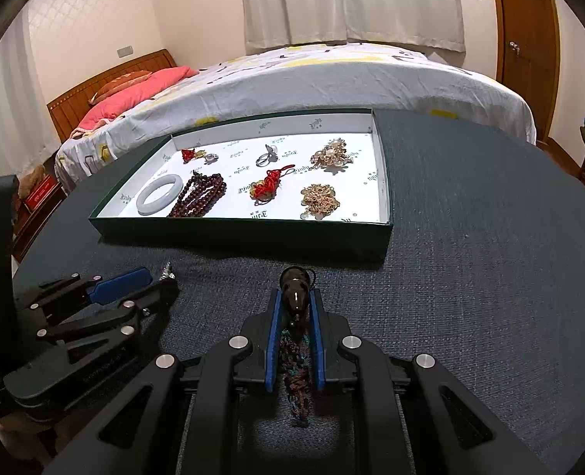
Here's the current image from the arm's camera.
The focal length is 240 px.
The depth of the dark glossy pendant at x=294, y=294 is 4.7 inches.
From where the picture was taken, the braided tassel at x=297, y=371 is about 4.1 inches away.
distance from the green box lid at x=241, y=231 to the spot at x=234, y=320 is roughly 2.4 inches
